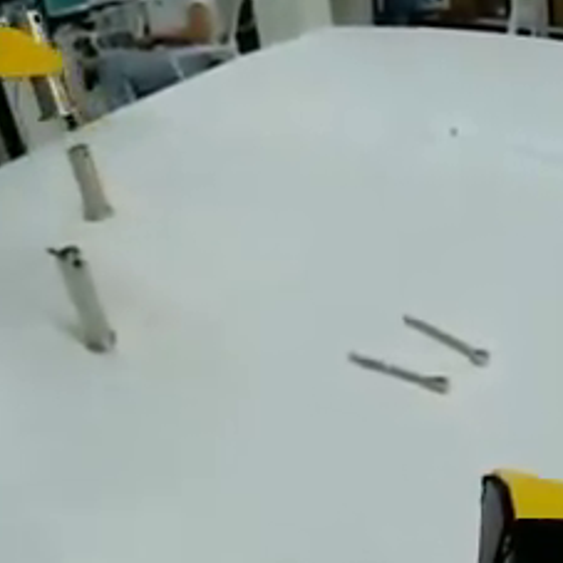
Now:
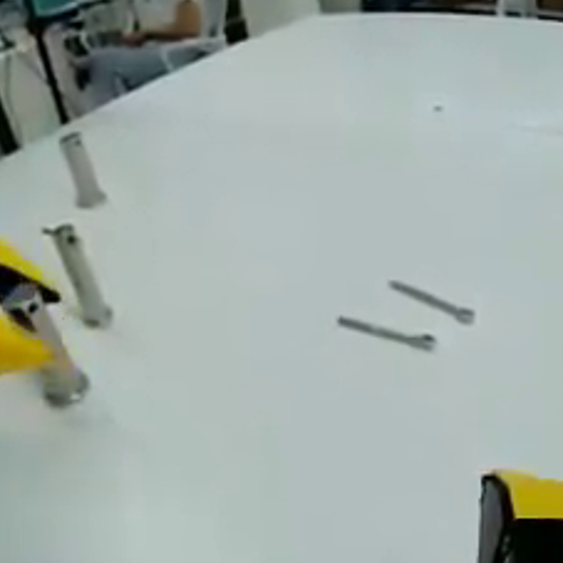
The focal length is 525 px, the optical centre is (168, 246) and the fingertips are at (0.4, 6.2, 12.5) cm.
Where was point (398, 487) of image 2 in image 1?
[405, 533]
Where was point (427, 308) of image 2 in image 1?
[441, 347]
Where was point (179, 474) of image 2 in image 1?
[184, 505]
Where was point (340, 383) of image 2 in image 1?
[350, 422]
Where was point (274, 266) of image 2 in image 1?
[284, 294]
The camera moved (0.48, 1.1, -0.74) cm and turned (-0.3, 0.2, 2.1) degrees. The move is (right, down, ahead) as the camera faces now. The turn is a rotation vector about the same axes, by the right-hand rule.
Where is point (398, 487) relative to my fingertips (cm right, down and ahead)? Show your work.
In image 1: (405, 533)
Lens distortion: too large to triangulate
Estimated depth ≈ 17.0 cm
Right of the camera ≈ 8.7 cm
Down from the camera ≈ 9.1 cm
From the fingertips = (right, down, depth) - fingertips = (8.7, 9.1, 17.0) - (0.4, 6.2, 12.5) = (8.3, 2.9, 4.5) cm
Between the fingers? no
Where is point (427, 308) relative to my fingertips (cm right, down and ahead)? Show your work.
In image 1: (441, 347)
Lens distortion: too large to triangulate
Estimated depth ≈ 24.6 cm
Right of the camera ≈ 13.4 cm
Down from the camera ≈ 3.2 cm
From the fingertips = (right, down, depth) - fingertips = (13.4, 3.2, 24.6) - (0.4, 6.2, 12.5) = (13.0, -3.0, 12.1) cm
Between the fingers? no
